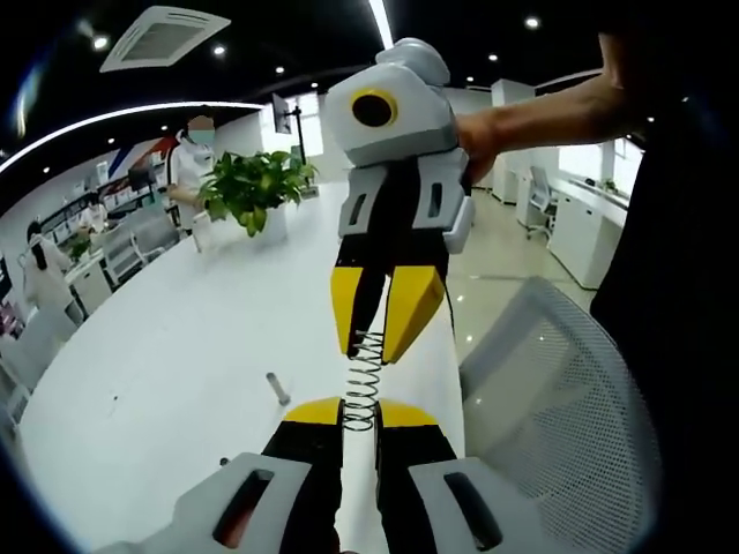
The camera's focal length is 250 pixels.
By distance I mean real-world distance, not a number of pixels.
> Checking: how far is the spot at pixel (x=240, y=271) from the spot at pixel (x=313, y=438)?
640 millimeters
> Depth-wise, the spot at pixel (x=340, y=208) or the spot at pixel (x=513, y=232): which comes first?
the spot at pixel (x=340, y=208)
> The spot at pixel (x=405, y=410) and the spot at pixel (x=313, y=438): which of them is farther from the lens?
the spot at pixel (x=405, y=410)
